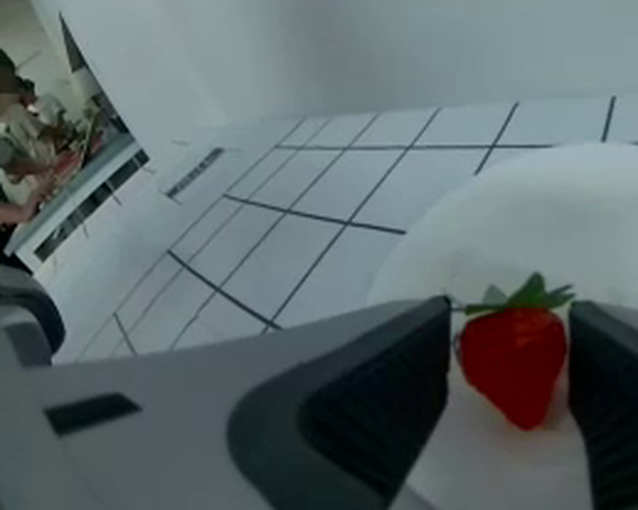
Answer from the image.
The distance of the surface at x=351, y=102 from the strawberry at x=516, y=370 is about 47.0 cm.
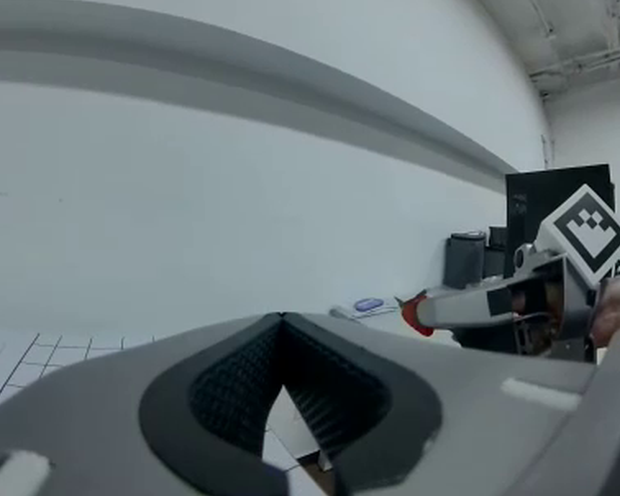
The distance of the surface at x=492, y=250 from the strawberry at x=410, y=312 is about 124.4 cm.
